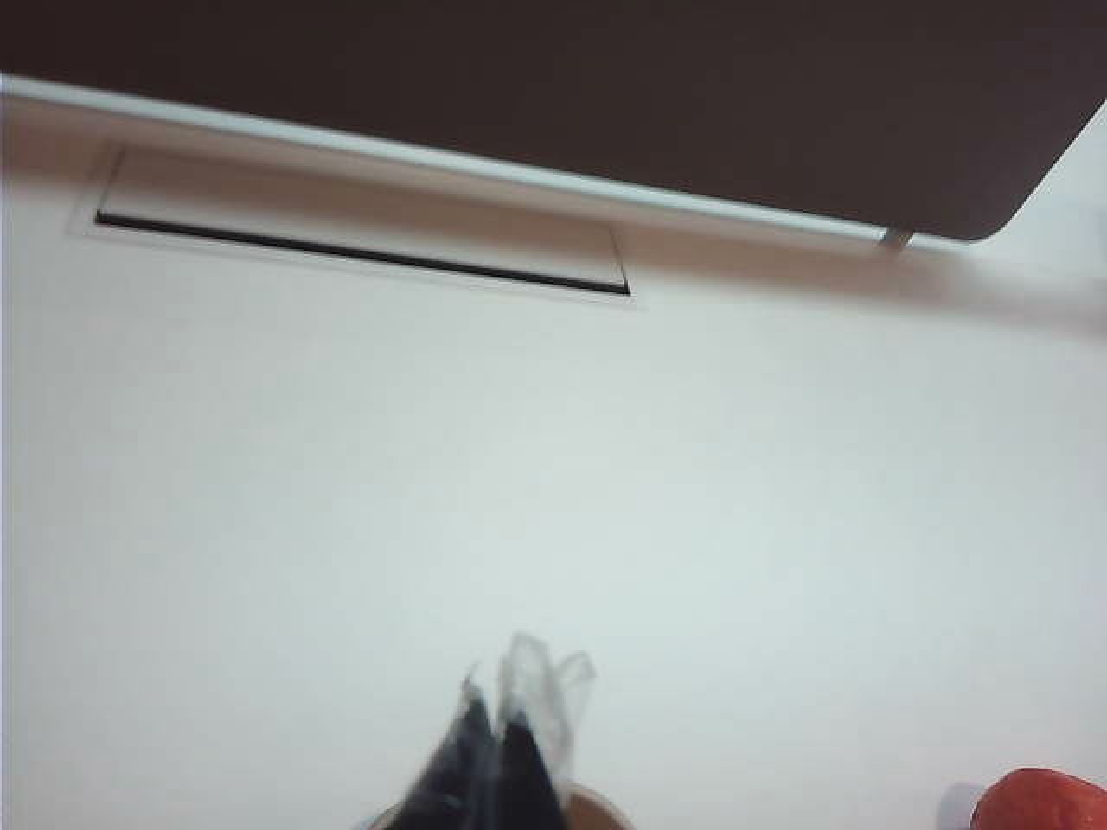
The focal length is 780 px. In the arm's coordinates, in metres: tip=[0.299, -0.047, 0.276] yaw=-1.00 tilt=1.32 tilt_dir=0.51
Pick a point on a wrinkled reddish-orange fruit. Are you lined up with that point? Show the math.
Wrinkled reddish-orange fruit: at (1028, 799)
Going straight down, the gripper lands: below the image
Error right in the image ≈ 0.272 m
Error up in the image ≈ 0.095 m
Image right, in the arm's axes = (cos(yaw), sin(yaw)) = (cos(-1.00), sin(-1.00)) = (0.540, -0.841)
Image up, in the arm's axes = (-sin(yaw), cos(yaw)) = (0.841, 0.540)
Move = error right × image right + error up × image up = 0.272 × (0.540, -0.841) + 0.095 × (0.841, 0.540) = (0.227, -0.177) m
Goal = tip + move = (0.299, -0.047) + (0.227, -0.177) = (0.526, -0.224) m
Length of the move = √(0.227² + (-0.177)²) = 0.288 m
Lined up (within 0.02 m)? 0.288 ≥ 0.02, so no
